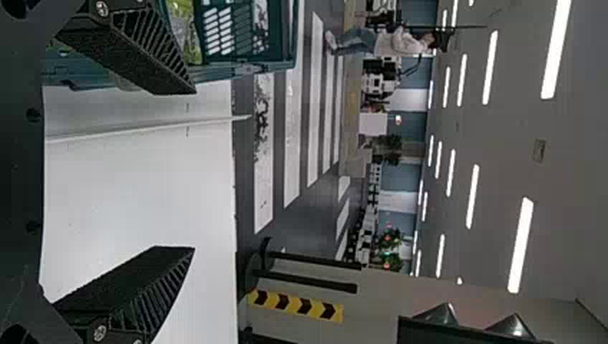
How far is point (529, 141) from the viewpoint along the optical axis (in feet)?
12.329

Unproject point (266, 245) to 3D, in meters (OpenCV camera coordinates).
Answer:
(-0.352, 0.695, 2.871)

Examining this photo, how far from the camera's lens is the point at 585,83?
2757 millimetres

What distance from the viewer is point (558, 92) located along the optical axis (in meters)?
3.188

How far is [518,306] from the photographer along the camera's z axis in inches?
100.20

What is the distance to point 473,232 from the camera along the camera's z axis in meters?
5.676

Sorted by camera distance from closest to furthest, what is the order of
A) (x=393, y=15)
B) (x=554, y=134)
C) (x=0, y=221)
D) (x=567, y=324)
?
1. (x=0, y=221)
2. (x=567, y=324)
3. (x=554, y=134)
4. (x=393, y=15)

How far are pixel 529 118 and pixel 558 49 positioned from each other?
0.859m

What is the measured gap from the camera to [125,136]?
0.374m

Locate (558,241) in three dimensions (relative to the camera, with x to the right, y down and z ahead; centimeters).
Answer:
(244.0, 68.2, 295.4)

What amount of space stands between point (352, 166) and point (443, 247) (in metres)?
3.602

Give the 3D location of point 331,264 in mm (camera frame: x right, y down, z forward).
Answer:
(250, 844, 2791)

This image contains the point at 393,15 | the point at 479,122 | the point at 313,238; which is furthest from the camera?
the point at 393,15

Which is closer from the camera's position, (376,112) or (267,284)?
(267,284)

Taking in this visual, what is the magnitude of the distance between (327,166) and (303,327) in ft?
10.719

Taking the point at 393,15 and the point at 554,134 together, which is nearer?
the point at 554,134

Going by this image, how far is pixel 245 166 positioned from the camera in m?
2.379

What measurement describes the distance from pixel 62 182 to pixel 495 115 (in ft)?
19.517

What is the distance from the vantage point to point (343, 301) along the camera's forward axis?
2597mm

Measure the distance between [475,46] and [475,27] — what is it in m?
0.810

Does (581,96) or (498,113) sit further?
(498,113)

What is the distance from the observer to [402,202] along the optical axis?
41.414 ft

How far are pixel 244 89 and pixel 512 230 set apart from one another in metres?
3.857
